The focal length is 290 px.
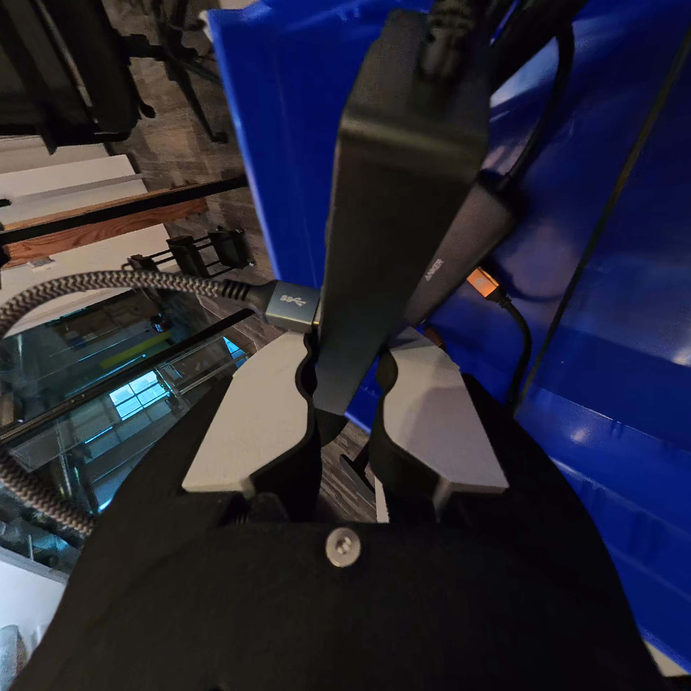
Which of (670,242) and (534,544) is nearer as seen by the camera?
(534,544)

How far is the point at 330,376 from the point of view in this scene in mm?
127

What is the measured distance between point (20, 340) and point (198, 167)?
3327 millimetres

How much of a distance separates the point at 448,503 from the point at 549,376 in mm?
177

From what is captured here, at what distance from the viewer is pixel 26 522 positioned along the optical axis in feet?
10.585

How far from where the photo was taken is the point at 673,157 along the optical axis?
11.4cm

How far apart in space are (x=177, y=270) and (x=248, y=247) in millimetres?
1679

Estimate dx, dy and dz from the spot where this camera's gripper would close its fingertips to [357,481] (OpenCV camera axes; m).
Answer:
(0.048, 0.559, 1.027)

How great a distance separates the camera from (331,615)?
0.137 ft

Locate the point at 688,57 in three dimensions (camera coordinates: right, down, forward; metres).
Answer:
(0.119, -0.100, 0.101)

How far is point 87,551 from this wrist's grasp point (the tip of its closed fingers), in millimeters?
112

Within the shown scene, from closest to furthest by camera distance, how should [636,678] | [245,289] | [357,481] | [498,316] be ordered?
1. [636,678]
2. [245,289]
3. [498,316]
4. [357,481]

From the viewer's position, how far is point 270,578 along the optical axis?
0.148 feet

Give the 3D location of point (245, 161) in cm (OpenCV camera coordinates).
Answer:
(-4.9, -9.0, 14.1)

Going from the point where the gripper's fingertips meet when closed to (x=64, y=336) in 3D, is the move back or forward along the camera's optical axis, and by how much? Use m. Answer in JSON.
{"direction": "forward", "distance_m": 3.581}

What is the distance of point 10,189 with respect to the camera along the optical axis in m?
2.342

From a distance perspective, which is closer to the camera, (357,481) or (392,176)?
(392,176)

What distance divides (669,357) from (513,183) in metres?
0.119

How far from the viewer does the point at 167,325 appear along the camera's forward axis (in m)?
4.747

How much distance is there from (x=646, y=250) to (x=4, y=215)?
3809 mm

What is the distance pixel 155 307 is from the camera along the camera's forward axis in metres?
4.395

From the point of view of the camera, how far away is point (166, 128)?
6.740ft

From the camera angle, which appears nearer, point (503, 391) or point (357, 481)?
point (503, 391)

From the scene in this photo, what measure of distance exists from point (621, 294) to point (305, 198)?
0.175 meters

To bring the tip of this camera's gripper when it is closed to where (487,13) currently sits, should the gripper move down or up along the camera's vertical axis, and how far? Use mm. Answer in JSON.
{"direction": "up", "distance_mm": 64}

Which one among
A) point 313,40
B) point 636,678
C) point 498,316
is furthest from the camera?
point 498,316

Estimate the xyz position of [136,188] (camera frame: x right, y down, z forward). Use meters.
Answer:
(-2.100, -1.579, 2.914)
